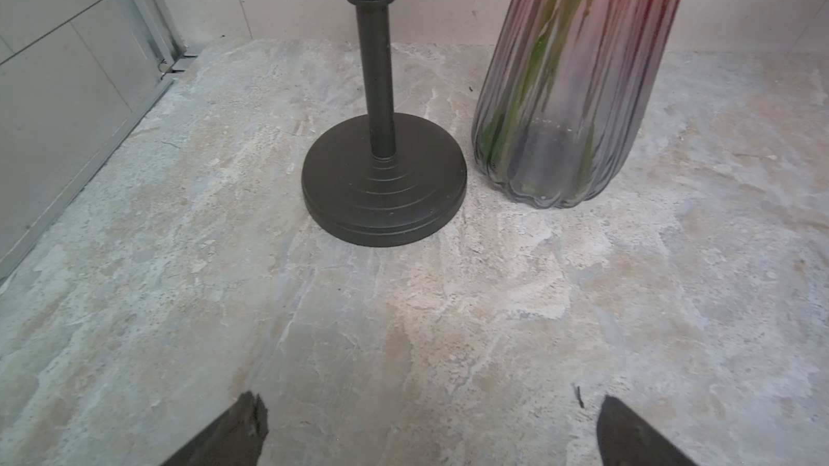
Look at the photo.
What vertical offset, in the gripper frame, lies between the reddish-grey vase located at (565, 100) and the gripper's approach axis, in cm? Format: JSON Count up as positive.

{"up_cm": 4.8}

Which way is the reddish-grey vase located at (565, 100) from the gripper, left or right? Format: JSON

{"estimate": "right"}

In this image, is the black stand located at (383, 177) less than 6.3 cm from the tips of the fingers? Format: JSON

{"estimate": false}

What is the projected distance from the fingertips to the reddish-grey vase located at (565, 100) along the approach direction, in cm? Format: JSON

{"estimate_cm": 13.0}

